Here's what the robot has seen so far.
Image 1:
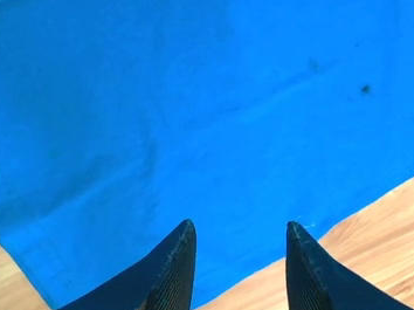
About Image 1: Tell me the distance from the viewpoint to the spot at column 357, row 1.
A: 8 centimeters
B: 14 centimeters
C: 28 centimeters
C
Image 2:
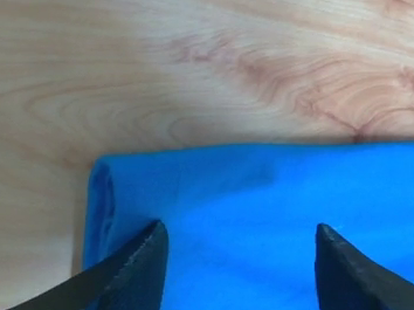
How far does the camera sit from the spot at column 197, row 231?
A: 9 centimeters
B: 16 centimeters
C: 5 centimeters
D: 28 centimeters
B
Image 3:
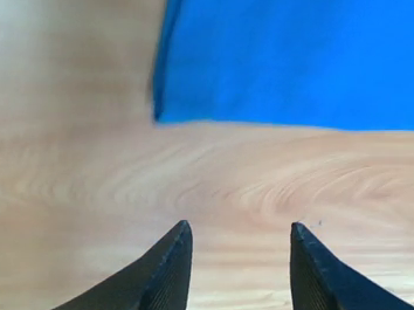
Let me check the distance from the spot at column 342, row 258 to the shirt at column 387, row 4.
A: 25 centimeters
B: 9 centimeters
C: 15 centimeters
C
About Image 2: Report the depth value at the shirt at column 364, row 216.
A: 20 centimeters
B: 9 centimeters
A
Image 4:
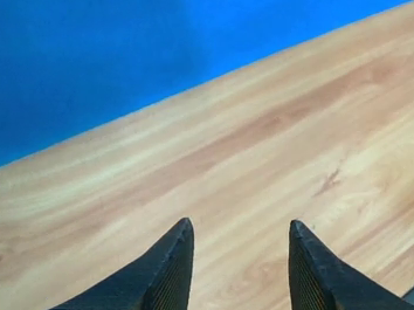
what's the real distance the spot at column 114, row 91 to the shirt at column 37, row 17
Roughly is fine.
4 centimeters
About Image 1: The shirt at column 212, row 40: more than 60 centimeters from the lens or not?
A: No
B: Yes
A
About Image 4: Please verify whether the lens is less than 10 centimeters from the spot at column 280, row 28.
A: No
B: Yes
A
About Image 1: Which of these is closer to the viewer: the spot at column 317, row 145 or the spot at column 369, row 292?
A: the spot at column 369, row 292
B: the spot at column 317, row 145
A
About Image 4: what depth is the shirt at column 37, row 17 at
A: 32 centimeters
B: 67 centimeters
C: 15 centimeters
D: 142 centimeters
C
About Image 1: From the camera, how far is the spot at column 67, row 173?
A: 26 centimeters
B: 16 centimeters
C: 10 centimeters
A
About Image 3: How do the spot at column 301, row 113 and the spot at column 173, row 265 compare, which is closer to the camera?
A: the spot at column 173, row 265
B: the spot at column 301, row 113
A
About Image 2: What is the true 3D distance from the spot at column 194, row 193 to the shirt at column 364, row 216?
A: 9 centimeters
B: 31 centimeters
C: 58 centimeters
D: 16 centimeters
A
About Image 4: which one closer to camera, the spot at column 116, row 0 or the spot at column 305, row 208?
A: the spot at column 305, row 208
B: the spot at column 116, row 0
B
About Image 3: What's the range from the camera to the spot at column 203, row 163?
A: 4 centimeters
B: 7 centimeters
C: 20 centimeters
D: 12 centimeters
C
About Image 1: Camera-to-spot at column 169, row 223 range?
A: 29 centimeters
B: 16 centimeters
A
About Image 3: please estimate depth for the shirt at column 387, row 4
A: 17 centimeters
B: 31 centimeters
A
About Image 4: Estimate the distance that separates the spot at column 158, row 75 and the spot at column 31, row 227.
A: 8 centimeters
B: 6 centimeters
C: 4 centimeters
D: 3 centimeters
A
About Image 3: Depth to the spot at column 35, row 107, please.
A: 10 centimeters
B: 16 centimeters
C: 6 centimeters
B
